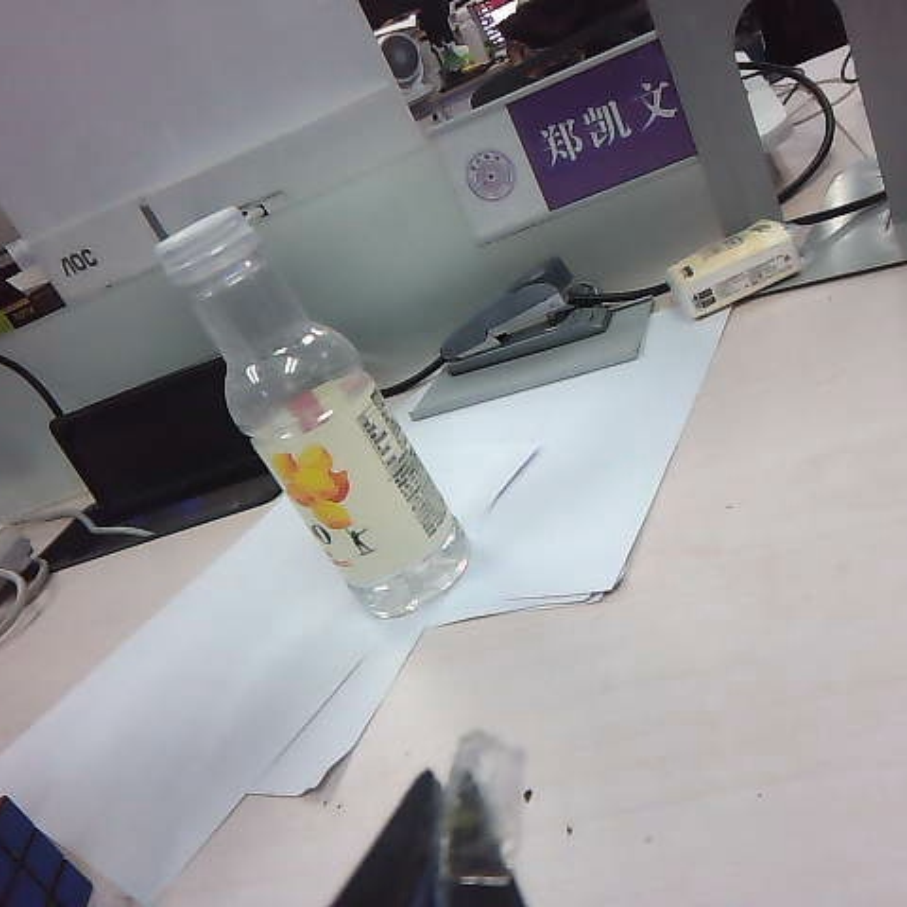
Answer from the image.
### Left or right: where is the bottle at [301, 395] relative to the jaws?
left

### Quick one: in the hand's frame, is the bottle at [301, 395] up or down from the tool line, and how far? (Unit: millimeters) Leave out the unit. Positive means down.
94

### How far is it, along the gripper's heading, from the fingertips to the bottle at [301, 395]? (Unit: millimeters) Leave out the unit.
269

